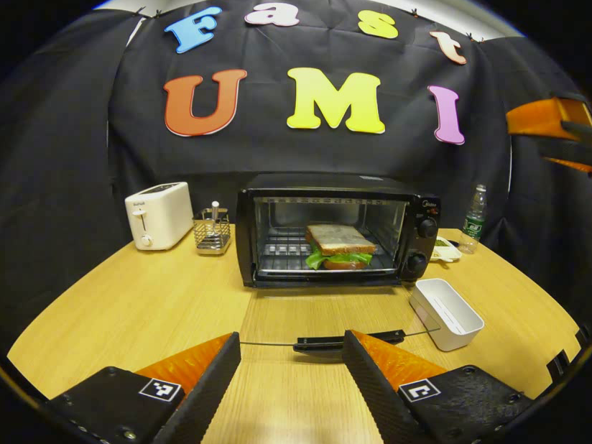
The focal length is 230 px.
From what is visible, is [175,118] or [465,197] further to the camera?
[465,197]

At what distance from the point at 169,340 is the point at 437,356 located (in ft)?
1.221

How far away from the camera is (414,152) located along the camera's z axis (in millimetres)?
705

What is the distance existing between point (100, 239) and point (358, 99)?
106.9cm

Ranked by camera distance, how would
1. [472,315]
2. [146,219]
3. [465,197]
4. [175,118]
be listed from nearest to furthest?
[472,315] → [146,219] → [175,118] → [465,197]

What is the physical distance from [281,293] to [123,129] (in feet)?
2.815

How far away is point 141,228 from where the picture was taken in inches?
18.57

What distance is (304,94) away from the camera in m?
0.646

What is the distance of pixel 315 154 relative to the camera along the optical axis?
2.313 ft

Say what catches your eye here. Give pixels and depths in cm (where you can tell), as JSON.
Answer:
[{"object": "small dish", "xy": [445, 249], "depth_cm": 50.1}, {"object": "white toaster", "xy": [159, 216], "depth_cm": 47.6}, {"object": "black electric oven", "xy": [412, 213], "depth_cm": 33.4}, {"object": "wooden table", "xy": [140, 313], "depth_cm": 28.6}, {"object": "empty white tray", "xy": [445, 313]}, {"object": "wire basket", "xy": [212, 230]}]

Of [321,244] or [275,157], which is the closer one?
[321,244]

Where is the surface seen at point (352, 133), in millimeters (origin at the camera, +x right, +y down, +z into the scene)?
(183, -332, 686)

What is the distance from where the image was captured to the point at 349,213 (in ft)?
1.859

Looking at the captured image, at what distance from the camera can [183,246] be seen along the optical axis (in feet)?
1.778

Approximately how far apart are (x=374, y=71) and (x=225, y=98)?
532mm

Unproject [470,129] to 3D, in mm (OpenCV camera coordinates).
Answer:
(700, -444, 657)

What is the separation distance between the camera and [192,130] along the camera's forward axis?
2.165 feet

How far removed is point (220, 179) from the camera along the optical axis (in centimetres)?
71.6
